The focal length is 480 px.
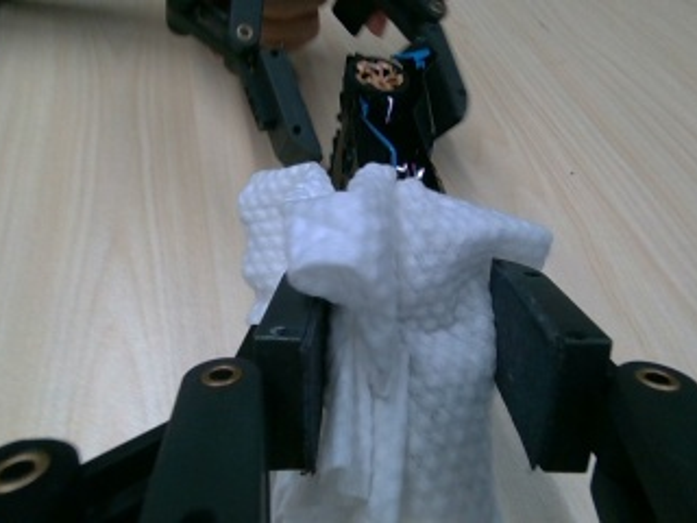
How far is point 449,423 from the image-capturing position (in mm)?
85

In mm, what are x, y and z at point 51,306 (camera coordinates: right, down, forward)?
(-107, 16, 174)

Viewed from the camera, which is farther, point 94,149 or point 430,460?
point 94,149

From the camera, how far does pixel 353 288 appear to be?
81 millimetres

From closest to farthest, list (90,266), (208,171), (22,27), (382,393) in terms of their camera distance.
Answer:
(382,393), (90,266), (208,171), (22,27)

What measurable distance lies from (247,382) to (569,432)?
0.159 ft

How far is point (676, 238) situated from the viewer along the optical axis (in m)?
0.210

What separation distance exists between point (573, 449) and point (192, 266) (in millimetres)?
153

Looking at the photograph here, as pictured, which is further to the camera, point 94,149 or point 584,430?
point 94,149

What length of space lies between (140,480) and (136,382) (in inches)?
4.19

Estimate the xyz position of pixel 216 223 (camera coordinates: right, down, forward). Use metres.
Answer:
(-0.055, -0.016, 0.201)

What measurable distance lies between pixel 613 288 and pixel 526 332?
0.454 feet

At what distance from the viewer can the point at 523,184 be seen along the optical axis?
0.742 ft

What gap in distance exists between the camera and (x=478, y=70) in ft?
0.934

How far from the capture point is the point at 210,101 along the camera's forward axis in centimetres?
25.1

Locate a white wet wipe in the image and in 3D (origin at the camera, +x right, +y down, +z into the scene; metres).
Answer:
(393, 271), at (0.008, 0.002, 0.085)

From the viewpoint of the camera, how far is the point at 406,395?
0.083 m

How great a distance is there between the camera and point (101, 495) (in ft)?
0.196
